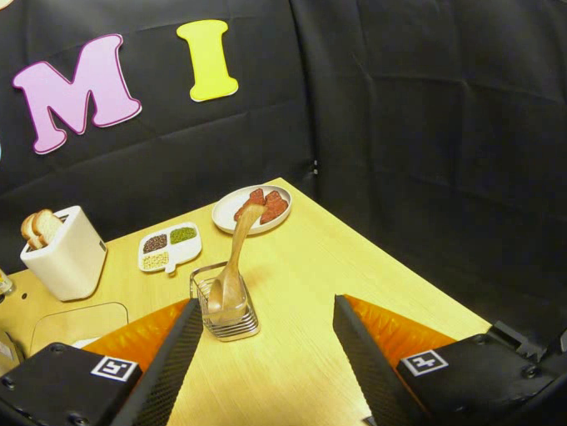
Work out how far the wooden spoon at pixel (235, 253) is from the camera's viewpoint. (Unit: cm)
36
At what distance from the camera does the spot at (392, 87) appear (cm)?
69
quick check: the spot at (388, 224) or the chopstick holder at pixel (238, 328) closer to cam?
chopstick holder at pixel (238, 328)
which of the spot at (121, 211) and the spot at (265, 339) does the camera see from farther away
spot at (121, 211)
what depth is the spot at (232, 142) at
(Unit: cm)
88
Find the distance between the wooden spoon at pixel (235, 253) and the chopstick holder at pixel (238, 328). (Unit: cm)
12
